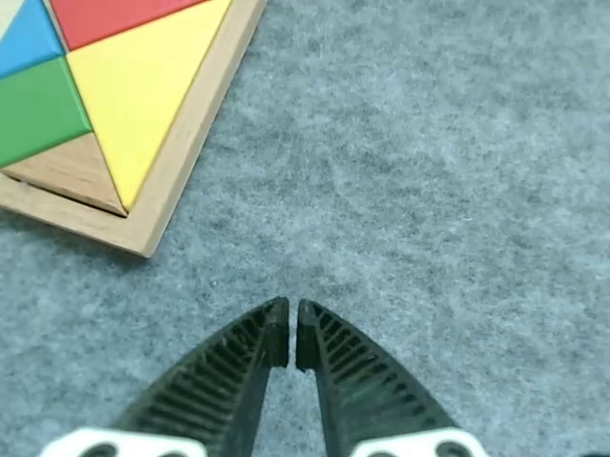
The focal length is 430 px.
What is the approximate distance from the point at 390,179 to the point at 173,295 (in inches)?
3.37

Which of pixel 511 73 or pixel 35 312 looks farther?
pixel 511 73

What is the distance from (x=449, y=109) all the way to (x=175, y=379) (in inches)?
5.20

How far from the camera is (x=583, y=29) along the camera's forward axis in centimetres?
17.3

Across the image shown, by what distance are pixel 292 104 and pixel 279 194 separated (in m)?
0.037

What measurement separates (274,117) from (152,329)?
87 millimetres

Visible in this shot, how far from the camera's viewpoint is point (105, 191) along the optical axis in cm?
14.5

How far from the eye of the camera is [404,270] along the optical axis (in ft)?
0.484

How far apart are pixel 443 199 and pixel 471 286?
0.104 ft

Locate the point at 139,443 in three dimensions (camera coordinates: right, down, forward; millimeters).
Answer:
(-29, 36, 72)

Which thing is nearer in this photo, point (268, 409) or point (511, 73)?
point (268, 409)

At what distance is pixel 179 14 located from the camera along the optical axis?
16.5 centimetres

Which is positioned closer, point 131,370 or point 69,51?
point 131,370

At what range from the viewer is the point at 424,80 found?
167mm

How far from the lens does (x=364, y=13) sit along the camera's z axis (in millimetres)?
176

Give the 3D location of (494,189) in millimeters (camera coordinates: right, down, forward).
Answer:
(63, -14, 153)

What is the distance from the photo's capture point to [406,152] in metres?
0.158

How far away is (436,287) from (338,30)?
0.108m

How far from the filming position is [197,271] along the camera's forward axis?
0.148 metres

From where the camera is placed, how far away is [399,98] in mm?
164

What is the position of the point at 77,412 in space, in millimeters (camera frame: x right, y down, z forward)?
(-75, 58, 136)
